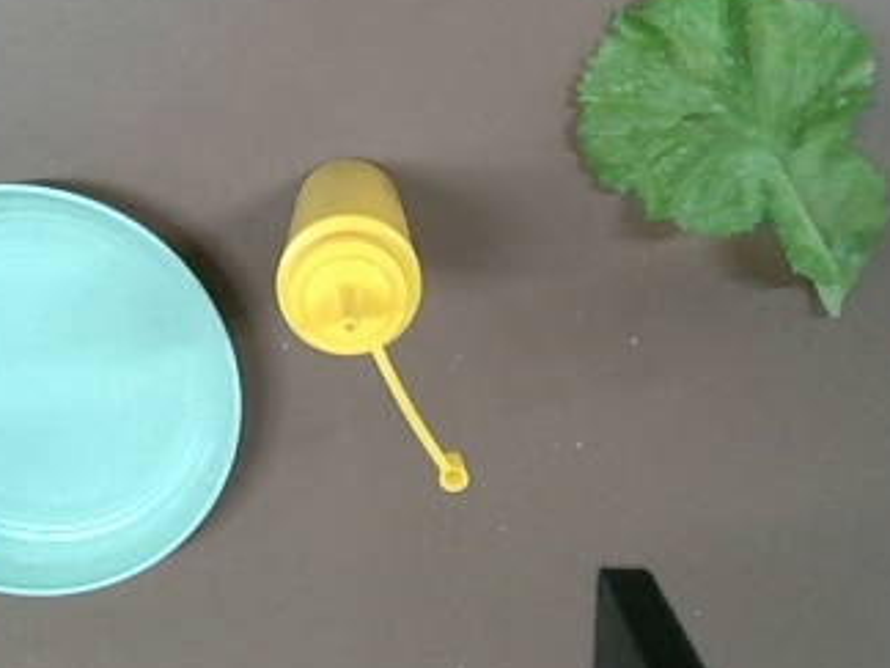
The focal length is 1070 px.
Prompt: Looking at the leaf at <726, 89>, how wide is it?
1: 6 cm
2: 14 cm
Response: 2: 14 cm

